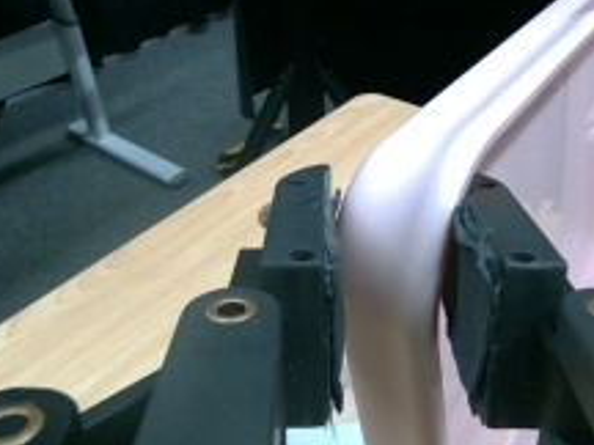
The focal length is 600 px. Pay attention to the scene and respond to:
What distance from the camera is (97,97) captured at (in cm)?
179.4

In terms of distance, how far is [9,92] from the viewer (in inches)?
65.41

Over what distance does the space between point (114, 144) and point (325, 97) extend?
0.666 meters

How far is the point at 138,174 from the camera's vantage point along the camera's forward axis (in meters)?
1.798

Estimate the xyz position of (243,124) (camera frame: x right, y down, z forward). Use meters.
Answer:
(-0.171, -0.320, 1.982)

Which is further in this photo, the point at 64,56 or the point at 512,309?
the point at 64,56

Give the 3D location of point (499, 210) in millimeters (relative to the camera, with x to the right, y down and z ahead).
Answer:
(32, -2, 93)

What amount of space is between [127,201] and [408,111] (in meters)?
1.171

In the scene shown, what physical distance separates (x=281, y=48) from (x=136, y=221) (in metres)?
0.593

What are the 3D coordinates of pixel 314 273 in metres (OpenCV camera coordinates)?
(0.003, 0.007, 0.082)

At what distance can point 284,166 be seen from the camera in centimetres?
60.5

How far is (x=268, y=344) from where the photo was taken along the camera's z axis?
2.72 inches

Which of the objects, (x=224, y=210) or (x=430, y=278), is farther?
(x=224, y=210)

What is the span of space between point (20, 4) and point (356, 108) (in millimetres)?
1495

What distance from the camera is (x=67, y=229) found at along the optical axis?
1612 millimetres

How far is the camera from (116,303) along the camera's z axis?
469 millimetres

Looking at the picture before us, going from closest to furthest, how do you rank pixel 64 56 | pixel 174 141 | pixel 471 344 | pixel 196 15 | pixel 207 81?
pixel 471 344, pixel 64 56, pixel 174 141, pixel 207 81, pixel 196 15

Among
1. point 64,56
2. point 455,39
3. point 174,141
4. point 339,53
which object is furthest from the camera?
point 174,141

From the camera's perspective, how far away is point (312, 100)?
5.250 ft

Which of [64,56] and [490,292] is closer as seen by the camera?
[490,292]

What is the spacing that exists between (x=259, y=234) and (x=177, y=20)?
211.9cm

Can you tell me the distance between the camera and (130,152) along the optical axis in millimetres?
1813
